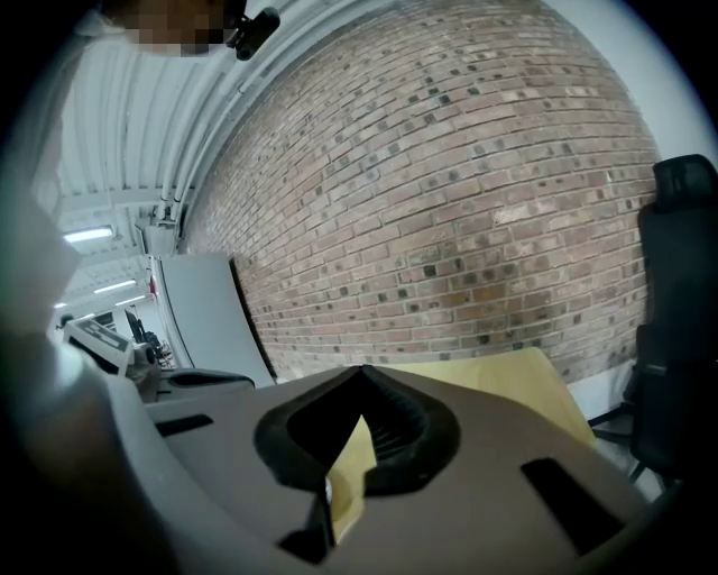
Please tell me the depth of the surface at x=373, y=320 as seen from the camera. Roughly is fine.
~74 cm.
Please tell me the depth of the surface at x=396, y=355 as seen from the camera. Roughly is fine.
~72 cm.
Please tell me the depth of the surface at x=208, y=345 as seen from the camera. Roughly is fine.
~93 cm.
Please tell me the depth of the surface at x=478, y=181 as seen from the camera. Roughly is fine.
~44 cm.
Please tell me the depth of the surface at x=429, y=167 as seen from the camera. Roughly is fine.
~50 cm.
Please tell me the depth of the surface at x=421, y=230 as seen from the camera. Roughly is fine.
~56 cm.
